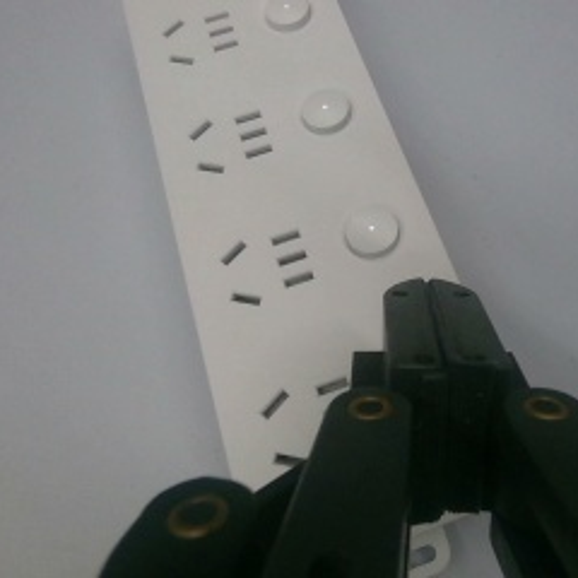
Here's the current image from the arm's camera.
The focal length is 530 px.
Need depth of the white power strip from the camera. In inches, please.
=> It's about 5.5 inches away.
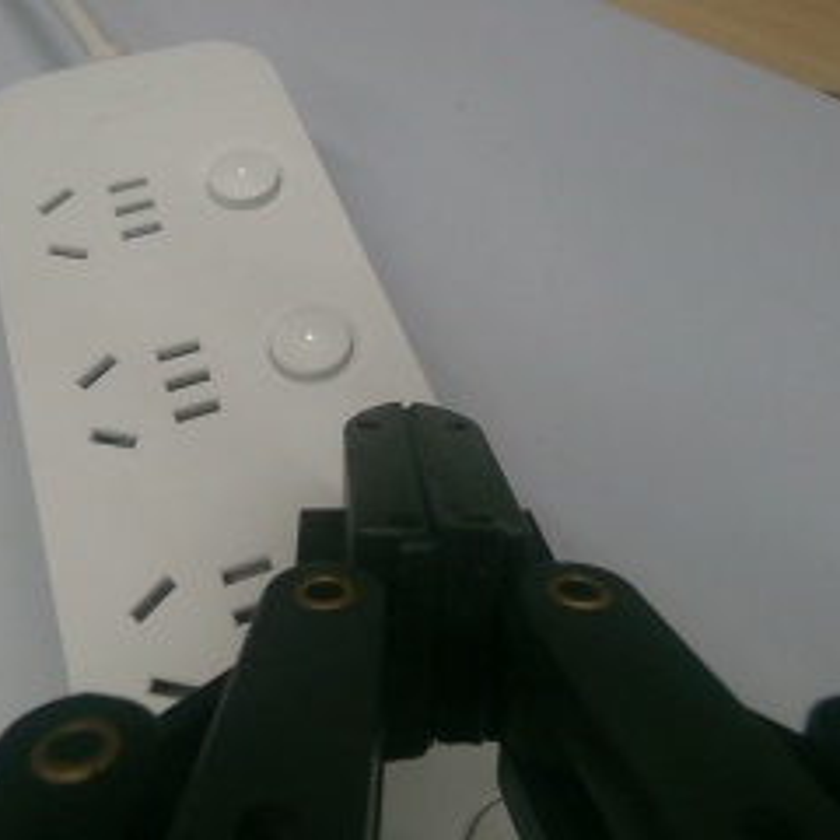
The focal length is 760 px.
Need depth of the round button located at <313, 341> from the camera. In inches, please.
=> It's about 5.2 inches away.
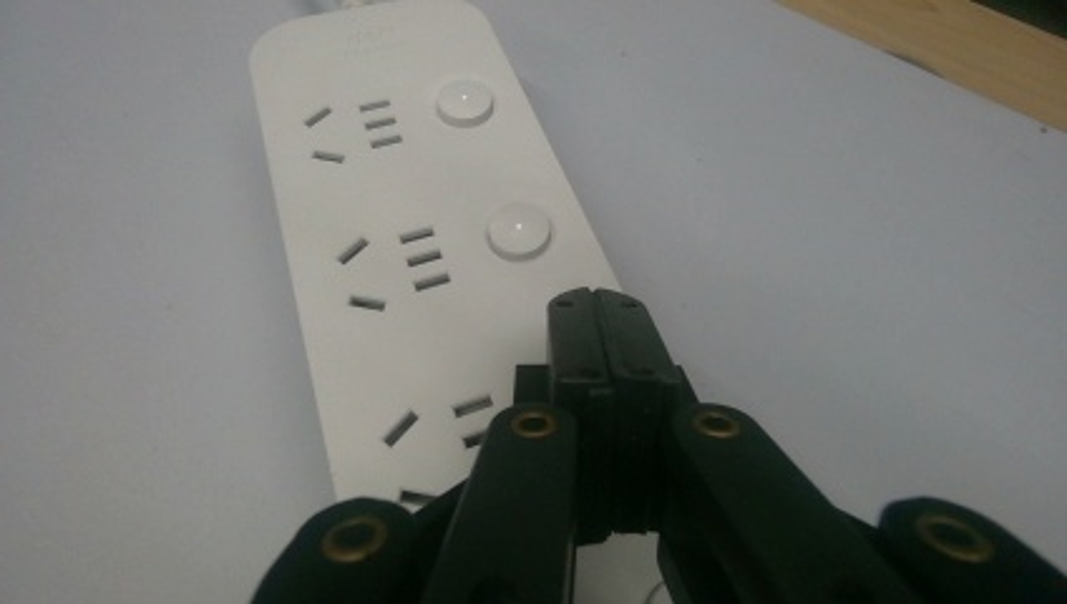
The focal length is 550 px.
Need depth of the round button located at <519, 225> from the camera. In inches, please.
=> It's about 4.9 inches away.
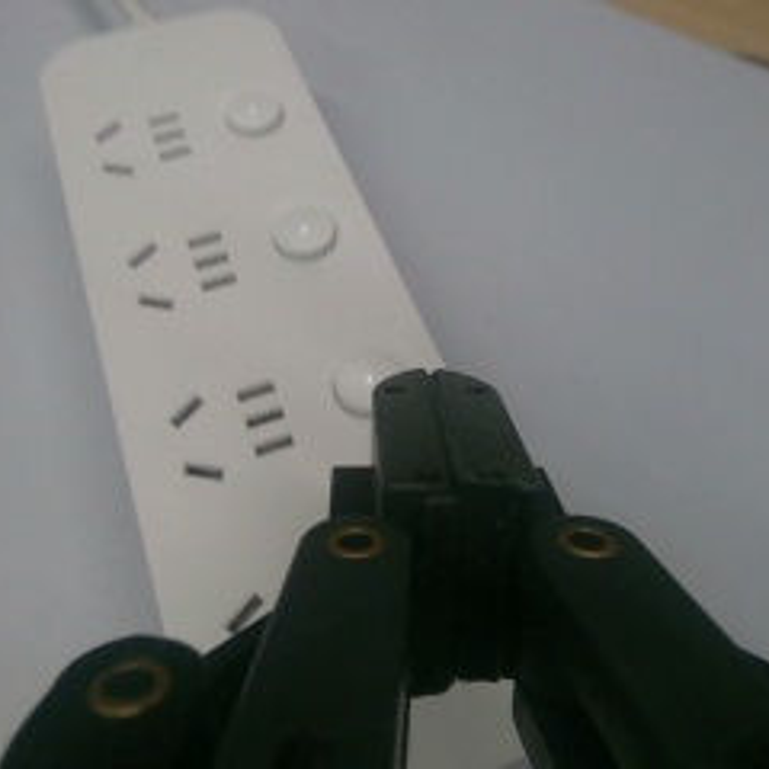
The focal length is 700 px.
Need depth of the round button located at <305, 229> from the camera. In inches, please.
=> It's about 6.3 inches away.
